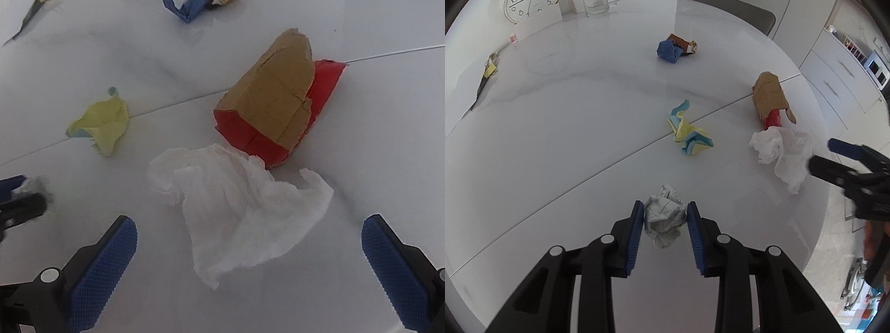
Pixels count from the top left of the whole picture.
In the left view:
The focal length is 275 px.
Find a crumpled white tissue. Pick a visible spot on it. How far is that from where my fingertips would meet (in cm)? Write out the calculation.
Where the fingertips would meet: at (250, 217), depth ≈ 12.9 cm
Crumpled white tissue: at (245, 204), depth ≈ 16.8 cm
Forward = object depth − fingertip depth = 16.8 − 12.9 = 3.9 cm
Right of the fingertips ≈ -0.3 cm
Down from the fingertips ≈ 0.3 cm
Total distance = √(forward² + right² + down²) = √(3.9² + (-0.3)² + 0.3²) = 3.9 cm
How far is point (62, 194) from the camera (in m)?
0.199
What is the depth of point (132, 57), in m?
0.268
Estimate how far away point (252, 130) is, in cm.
15.6
